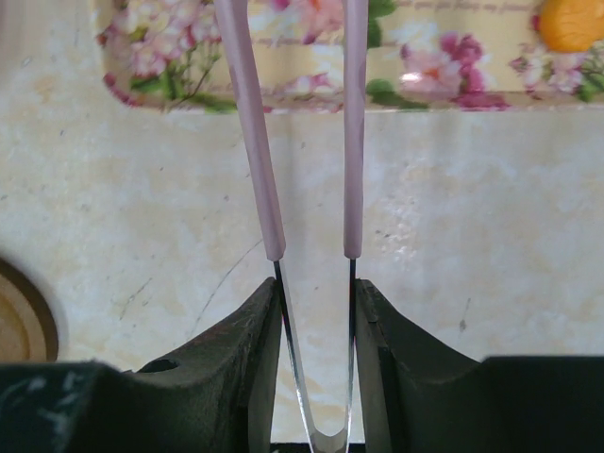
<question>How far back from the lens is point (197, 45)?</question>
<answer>20.8cm</answer>
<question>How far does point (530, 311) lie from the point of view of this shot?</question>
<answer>24.1cm</answer>
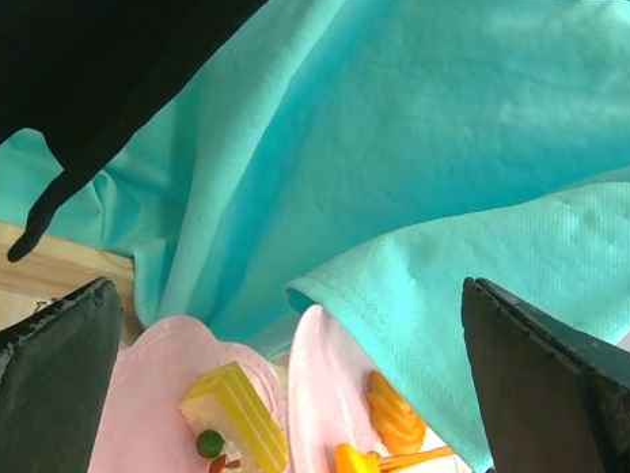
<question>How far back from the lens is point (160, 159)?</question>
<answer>45.7cm</answer>
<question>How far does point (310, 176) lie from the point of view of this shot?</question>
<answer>36.7cm</answer>
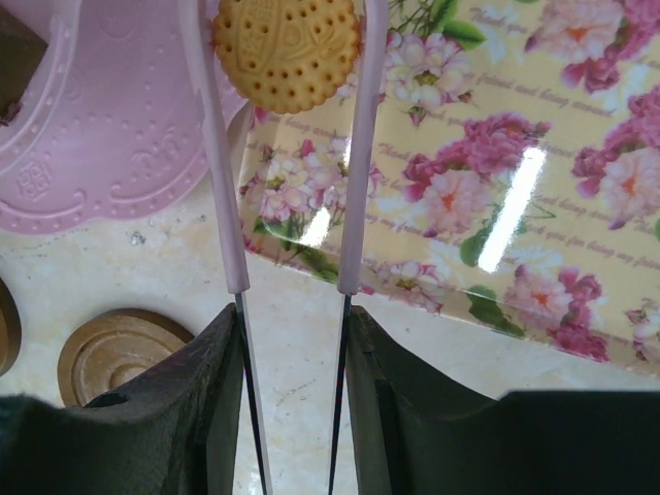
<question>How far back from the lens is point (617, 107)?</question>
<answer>20.2cm</answer>
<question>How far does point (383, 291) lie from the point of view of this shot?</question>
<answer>23.0cm</answer>
